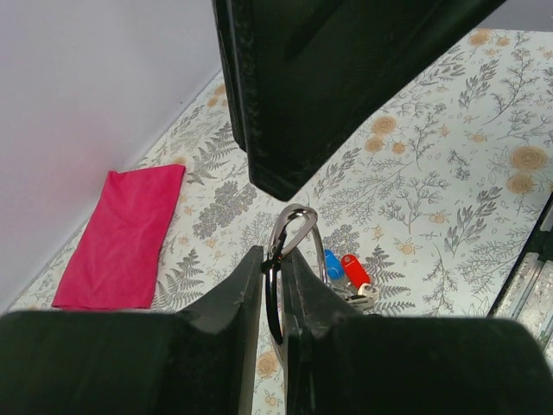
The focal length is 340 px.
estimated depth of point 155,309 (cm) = 53.1
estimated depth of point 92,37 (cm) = 62.2
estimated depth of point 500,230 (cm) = 39.8
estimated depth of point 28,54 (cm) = 56.4
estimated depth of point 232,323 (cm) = 6.6
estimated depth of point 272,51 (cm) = 7.0
